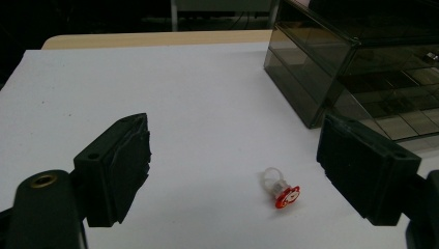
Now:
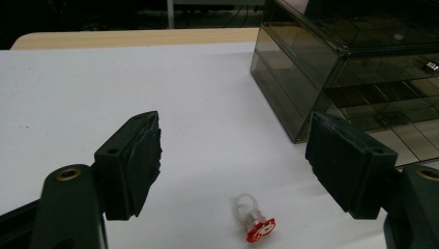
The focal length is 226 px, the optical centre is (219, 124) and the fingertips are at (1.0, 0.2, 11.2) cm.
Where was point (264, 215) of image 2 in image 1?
[289, 184]
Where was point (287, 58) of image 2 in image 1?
[301, 53]
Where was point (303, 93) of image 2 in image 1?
[318, 83]
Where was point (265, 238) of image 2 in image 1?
[291, 205]
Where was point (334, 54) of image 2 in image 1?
[347, 44]
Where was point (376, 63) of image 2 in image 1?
[382, 54]
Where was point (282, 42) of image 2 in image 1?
[296, 37]
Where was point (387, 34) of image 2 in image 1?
[391, 29]
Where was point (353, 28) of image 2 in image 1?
[359, 25]
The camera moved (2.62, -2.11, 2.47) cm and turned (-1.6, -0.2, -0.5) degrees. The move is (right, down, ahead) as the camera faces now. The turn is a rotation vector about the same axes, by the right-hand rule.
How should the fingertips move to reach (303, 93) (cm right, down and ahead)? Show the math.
Match in image 1: (318, 83)
Lens distortion: small
Corrected for the turn = (318, 83) rotated by (1.6, 0.2, 0.5) degrees = (320, 77)
Shift in x = 320 - 303 = 17 px
Pixels from centre = 320 - 219 = 101 px
Depth = (focal length · move right - pixels from centre · move ahead) / shift = (226 · 2.62 - 101 · 2.47) / 17 = (592.12 - 249.47) / 17 = 342.65 / 17 = 20.2 cm
Right of the camera = (x - centre x) · depth / focal length = (303 - 219) · 20.2 / 226 = 7.5 cm
Down from the camera = (y - centre y) · depth / focal length = (93 - 124) · 20.2 / 226 = -2.8 cm
From the fingertips = (right, down, depth) - fingertips = (7.5, -2.8, 20.2) - (1.0, 0.2, 11.2) = (6.5, -3.0, 9.0) cm
Between the fingers? no
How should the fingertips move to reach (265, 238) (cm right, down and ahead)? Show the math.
Match in image 1: (291, 205)
Lens distortion: small
Corrected for the turn = (291, 205) rotated by (1.6, 0.2, 0.5) degrees = (290, 199)
Shift in y = 199 - 238 = -39 px
Pixels from centre = 199 - 124 = 75 px
Depth = (focal length · move down - pixels from centre · move ahead) / shift = (226 · (-2.11) - 75 · 2.47) / (-39) = (-476.86 - 185.25) / (-39) = -662.11 / (-39) = 17.0 cm
Right of the camera = (x - centre x) · depth / focal length = (265 - 219) · 17.0 / 226 = 3.5 cm
Down from the camera = (y - centre y) · depth / focal length = (238 - 124) · 17.0 / 226 = 8.6 cm
From the fingertips = (right, down, depth) - fingertips = (3.5, 8.6, 17.0) - (1.0, 0.2, 11.2) = (2.5, 8.4, 5.8) cm
Between the fingers? no
